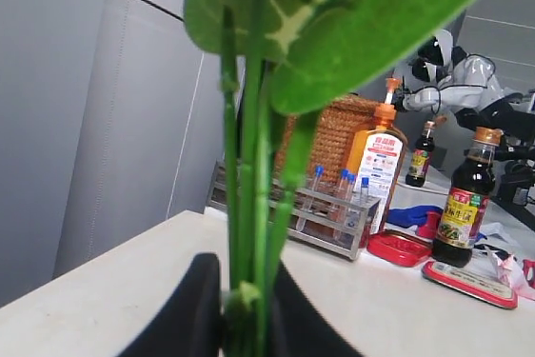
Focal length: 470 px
what correction lines the end effector up with the stems at pixel (247,245)? horizontal and vertical
I need it in inches.
0.1 inches right; 0.9 inches up
